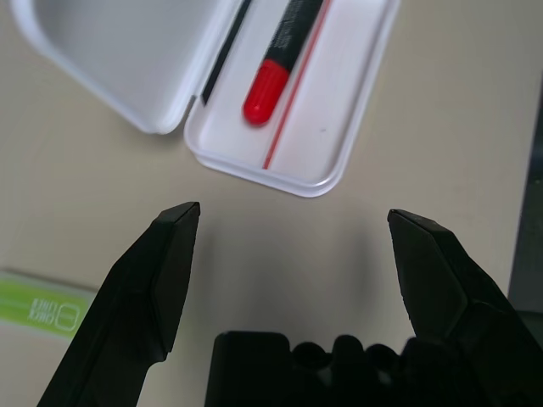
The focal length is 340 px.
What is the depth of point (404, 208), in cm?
17.3
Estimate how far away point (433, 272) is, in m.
0.091
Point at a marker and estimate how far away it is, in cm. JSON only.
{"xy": [293, 31], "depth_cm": 19.1}
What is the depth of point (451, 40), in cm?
19.7
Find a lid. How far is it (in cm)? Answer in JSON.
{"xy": [144, 54], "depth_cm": 15.0}
